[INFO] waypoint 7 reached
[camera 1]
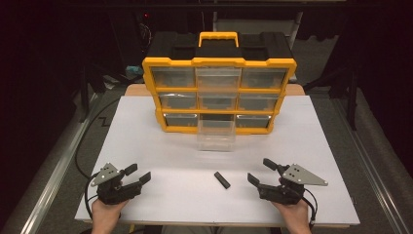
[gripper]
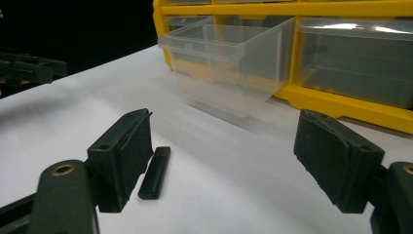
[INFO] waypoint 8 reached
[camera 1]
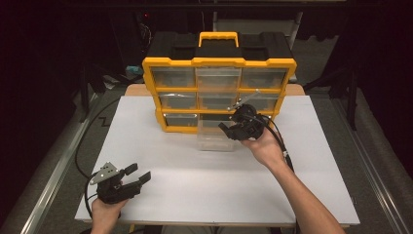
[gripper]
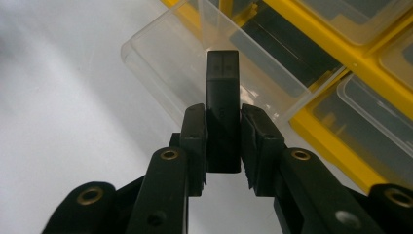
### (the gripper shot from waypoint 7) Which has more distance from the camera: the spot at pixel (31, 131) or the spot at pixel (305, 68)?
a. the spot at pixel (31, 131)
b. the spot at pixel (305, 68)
a

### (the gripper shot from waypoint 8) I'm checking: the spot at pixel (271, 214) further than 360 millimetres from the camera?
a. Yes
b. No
b

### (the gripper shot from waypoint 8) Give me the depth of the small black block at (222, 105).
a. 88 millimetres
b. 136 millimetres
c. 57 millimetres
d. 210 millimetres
a

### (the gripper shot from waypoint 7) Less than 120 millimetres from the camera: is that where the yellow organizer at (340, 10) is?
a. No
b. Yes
a

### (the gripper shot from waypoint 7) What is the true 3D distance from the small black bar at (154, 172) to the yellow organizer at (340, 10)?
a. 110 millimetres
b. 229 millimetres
b

